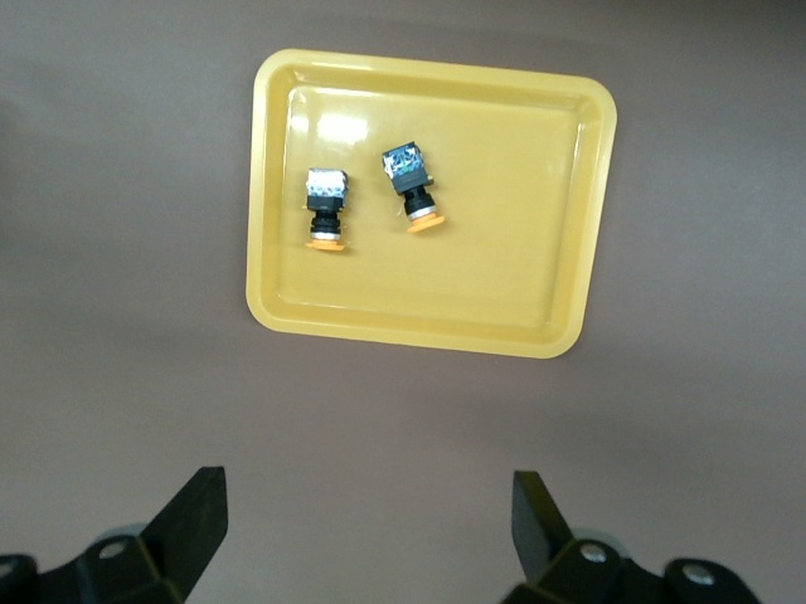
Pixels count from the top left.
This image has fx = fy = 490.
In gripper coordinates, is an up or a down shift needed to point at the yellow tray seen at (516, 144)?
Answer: up
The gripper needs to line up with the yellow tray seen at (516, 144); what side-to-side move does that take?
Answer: 12.2 centimeters right
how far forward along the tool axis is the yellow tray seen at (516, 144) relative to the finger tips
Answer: 33.4 centimeters
